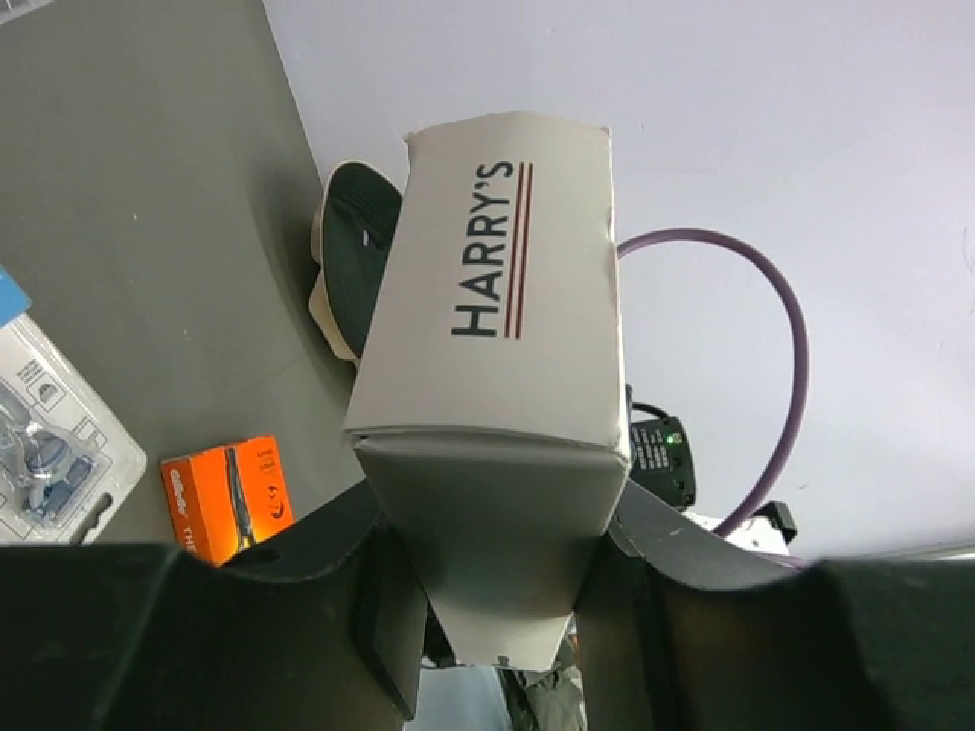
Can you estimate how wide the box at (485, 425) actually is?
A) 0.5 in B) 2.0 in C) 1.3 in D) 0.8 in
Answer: C
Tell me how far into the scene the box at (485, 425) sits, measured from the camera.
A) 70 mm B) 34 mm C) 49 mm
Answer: A
